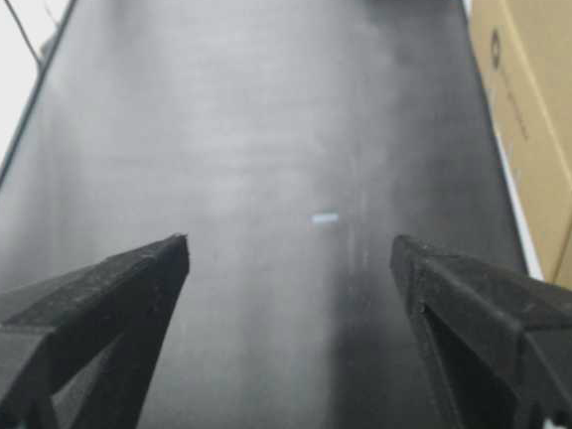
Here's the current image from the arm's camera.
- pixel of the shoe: Not in the image.
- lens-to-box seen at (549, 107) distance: 0.314 metres.
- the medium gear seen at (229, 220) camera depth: Medium gear not found.
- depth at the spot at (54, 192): 0.517 metres.
